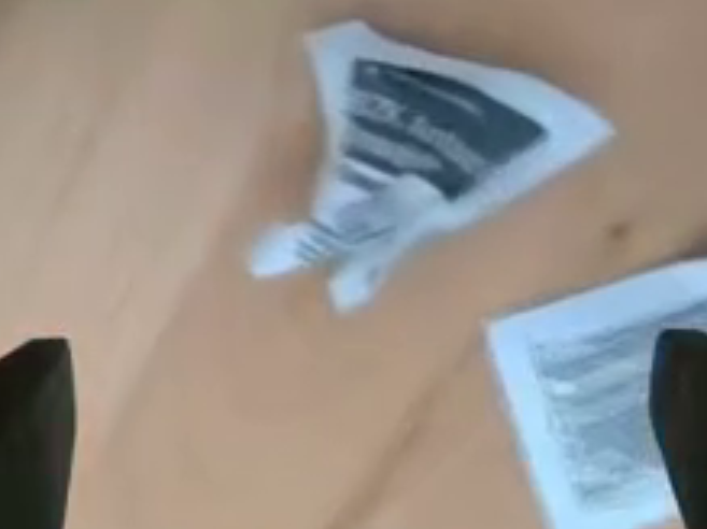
From where this photo was taken, how far away is the surface at column 250, row 285 (centimetres)? Just the number.
17.6
Distance of the surface at column 334, row 191 from the lens (centimetres)? Just the number.
16.3
distance from camera to the surface at column 121, row 224 (centimetres)? Just the number.
16.8
Let me know the depth of the surface at column 347, row 256. I need it in centimetres. Just the number.
17.4
What's the straight distance from the surface at column 250, row 285 over to the surface at column 40, row 240 (centimetres)? Just the number.
3.6
whether the surface at column 679, row 501 is farther from the viewer than the surface at column 146, row 459
Reply YES or NO.
NO.
How far away does the surface at column 40, row 240 sit from the point where this was shot (centimetres)? Just the number.
16.8
